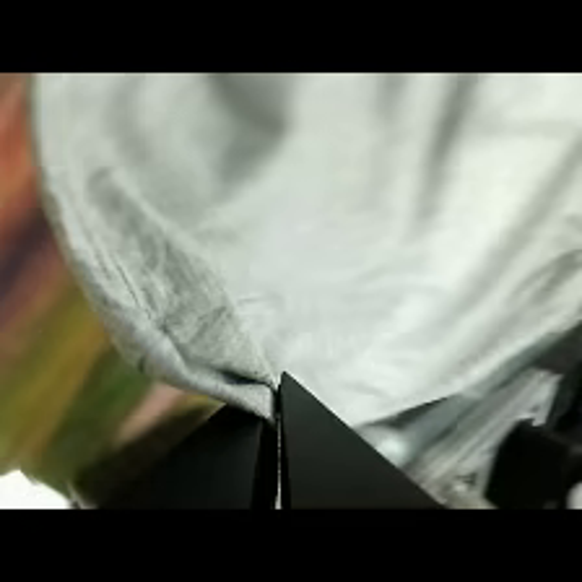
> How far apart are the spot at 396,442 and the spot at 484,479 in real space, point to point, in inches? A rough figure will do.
10 in
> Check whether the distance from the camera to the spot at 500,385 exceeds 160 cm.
No
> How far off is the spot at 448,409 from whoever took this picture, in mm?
580 mm
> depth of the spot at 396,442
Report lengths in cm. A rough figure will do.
50 cm
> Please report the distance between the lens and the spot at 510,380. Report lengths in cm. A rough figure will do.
76 cm
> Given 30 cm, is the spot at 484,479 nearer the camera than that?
No
